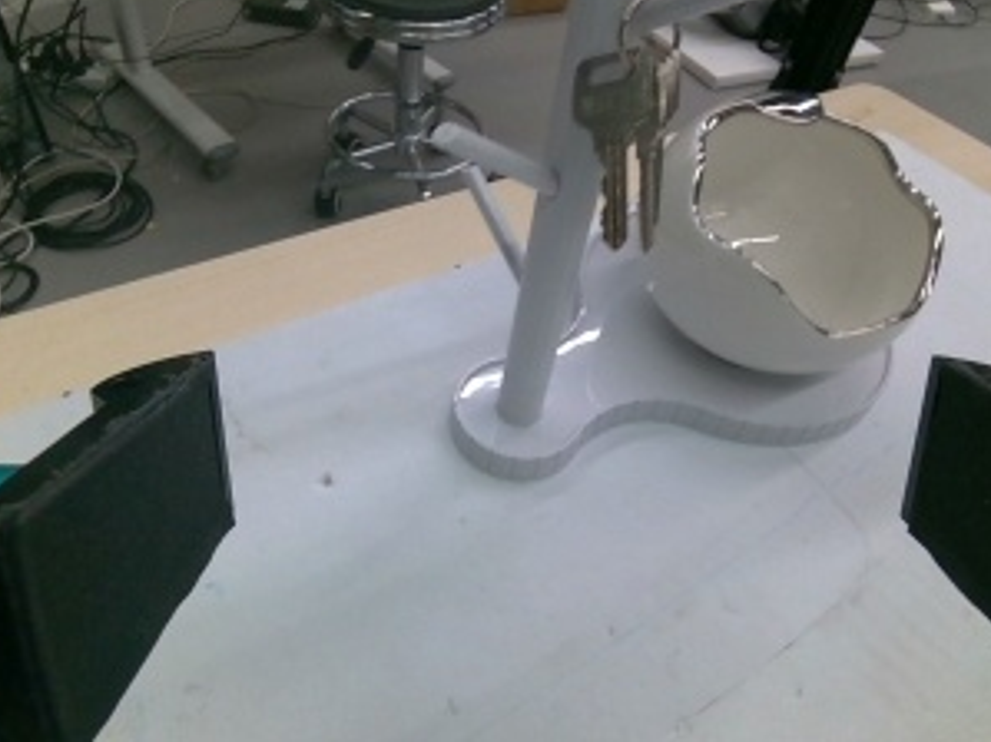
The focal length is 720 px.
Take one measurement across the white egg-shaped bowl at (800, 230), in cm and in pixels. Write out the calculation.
Real size ≈ 12.3 cm
Edges: (776, 373), (818, 101)
Apparent size = sqrt((818 - 776)^2 + (373 - 101)^2) = 275 px
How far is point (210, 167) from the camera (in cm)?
147.4
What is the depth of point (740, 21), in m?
2.173
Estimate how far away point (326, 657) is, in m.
0.251
